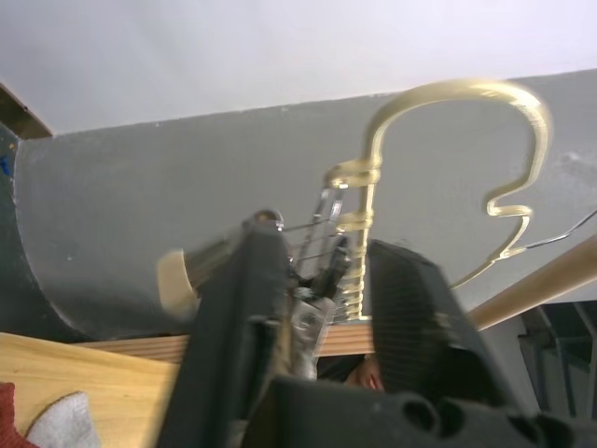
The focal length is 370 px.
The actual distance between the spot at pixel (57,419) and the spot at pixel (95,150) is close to 69.0 centimeters.
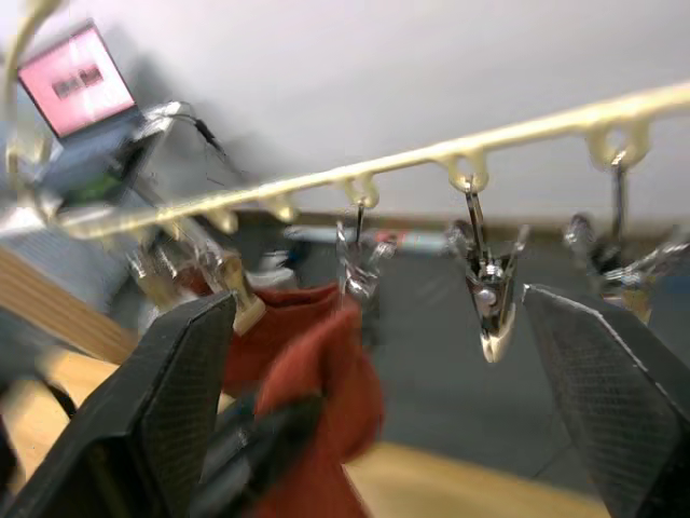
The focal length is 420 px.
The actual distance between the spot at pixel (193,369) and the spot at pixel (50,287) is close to 49.1 centimeters.
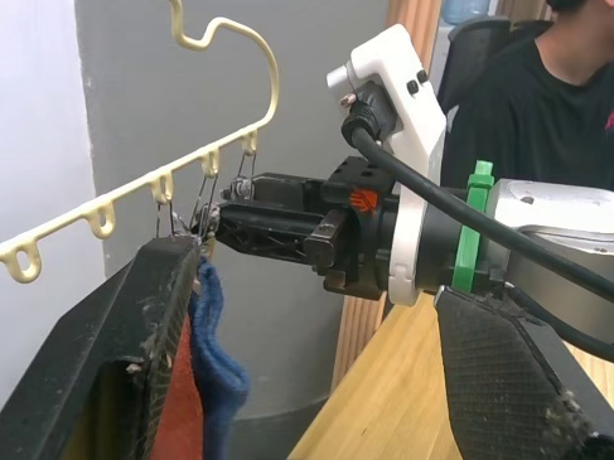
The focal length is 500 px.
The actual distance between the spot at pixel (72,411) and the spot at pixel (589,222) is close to 19.9 centimeters.
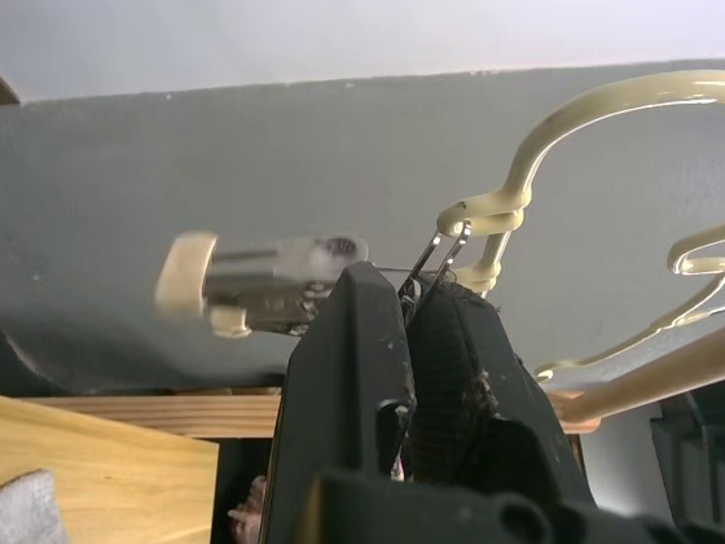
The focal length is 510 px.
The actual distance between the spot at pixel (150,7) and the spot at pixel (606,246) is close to 68.8 centimeters.
